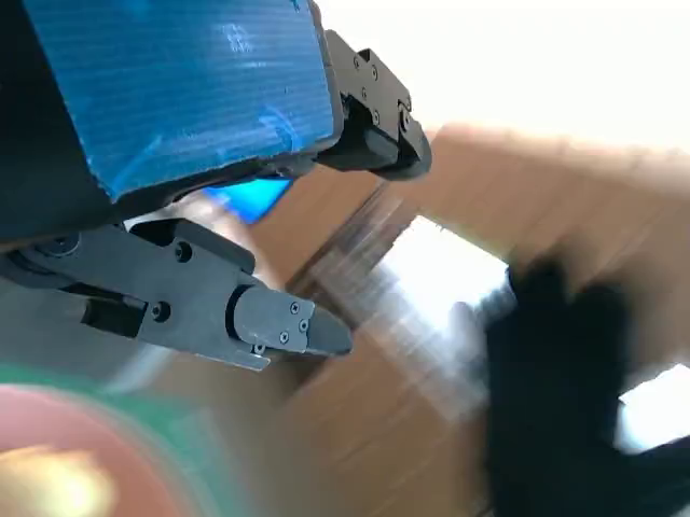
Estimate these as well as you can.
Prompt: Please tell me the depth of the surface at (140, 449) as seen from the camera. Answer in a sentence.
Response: It's roughly 11.1 inches from the lens.

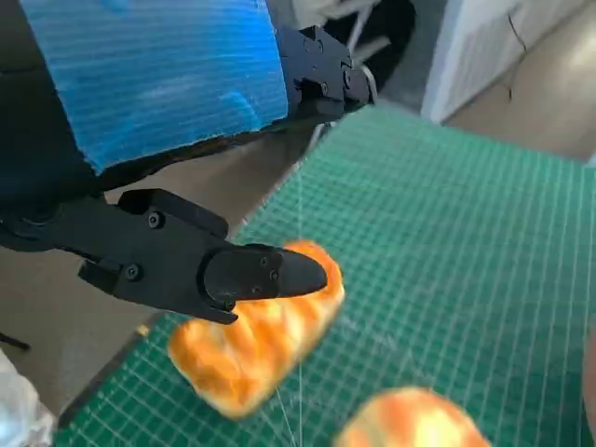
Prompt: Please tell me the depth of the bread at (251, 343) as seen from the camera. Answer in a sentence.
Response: It's roughly 8.0 inches from the lens.

